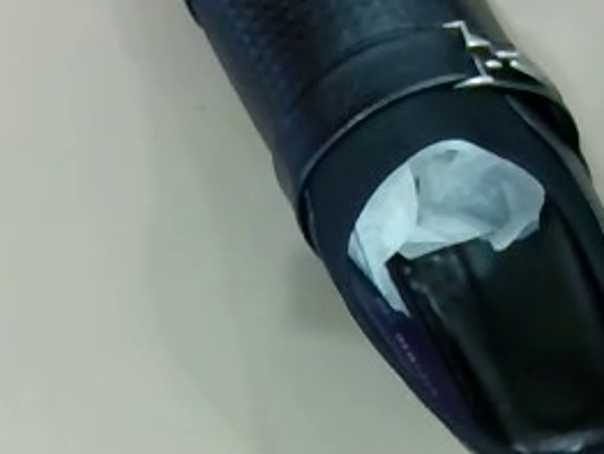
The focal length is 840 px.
| depth at the surface at (x=358, y=298) | 223 mm |
| depth at the surface at (x=517, y=344) | 226 mm |
| depth at the surface at (x=79, y=97) | 323 mm |
| depth at the surface at (x=17, y=231) | 334 mm |
